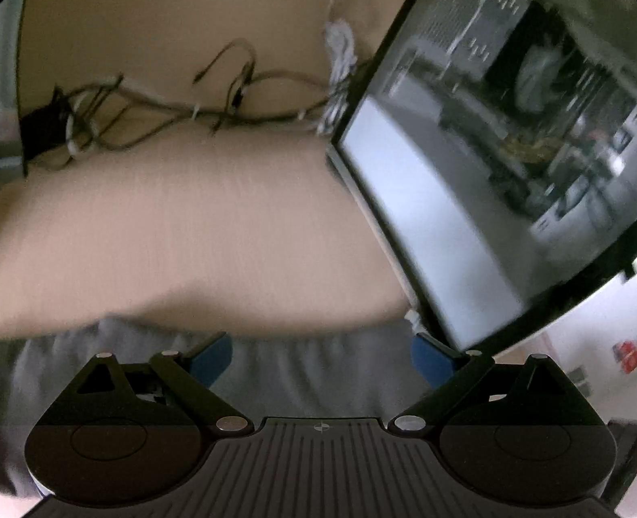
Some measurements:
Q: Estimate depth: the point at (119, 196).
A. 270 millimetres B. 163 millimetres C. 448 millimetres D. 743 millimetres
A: A. 270 millimetres
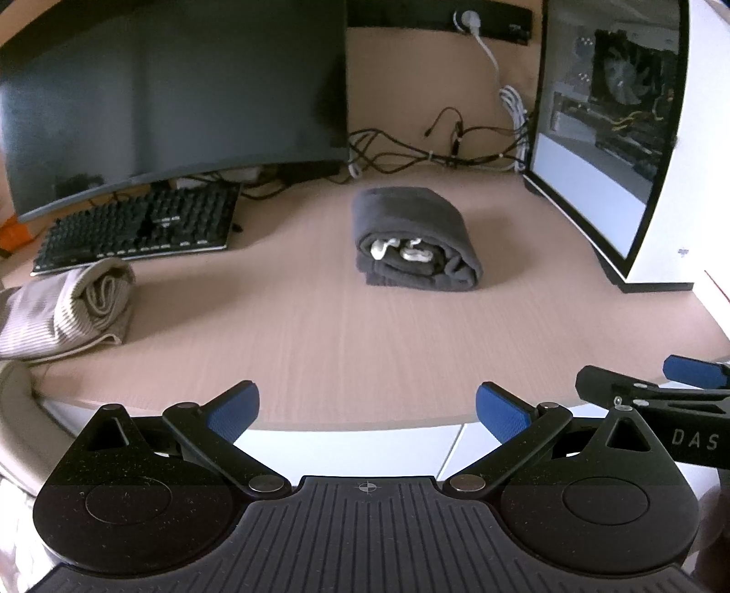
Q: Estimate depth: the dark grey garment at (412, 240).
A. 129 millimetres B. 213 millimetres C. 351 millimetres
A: C. 351 millimetres
